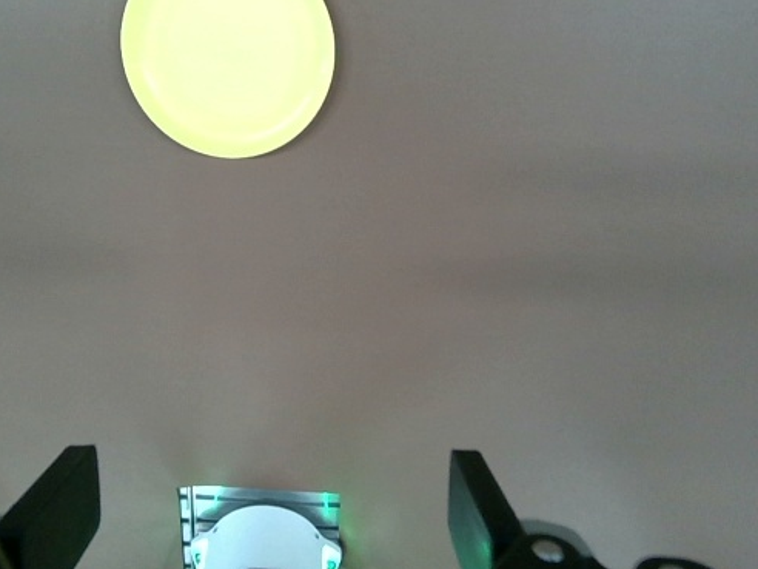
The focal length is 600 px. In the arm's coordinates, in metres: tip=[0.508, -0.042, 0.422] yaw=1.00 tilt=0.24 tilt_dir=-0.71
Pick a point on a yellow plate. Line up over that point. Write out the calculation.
Yellow plate: pixel (228, 51)
Where the gripper would land: (318, 154)
Offset right in the picture: about -0.079 m
Offset up in the picture: about 0.093 m
Picture right, in the arm's axes = (cos(yaw), sin(yaw)) = (cos(1.00), sin(1.00)) = (0.540, 0.841)
Picture up, in the arm's axes = (-sin(yaw), cos(yaw)) = (-0.841, 0.540)
Move = offset right * picture right + offset up * picture up = -0.079 * (0.540, 0.841) + 0.093 * (-0.841, 0.540) = (-0.121, -0.016) m
Target = tip + move = (0.508, -0.042) + (-0.121, -0.016) = (0.387, -0.058) m
Distance to move = sqrt((-0.121)^2 + (-0.016)^2) = 0.122 m
Lined up before moving (within 0.02 m)? 0.122 >= 0.02, so no
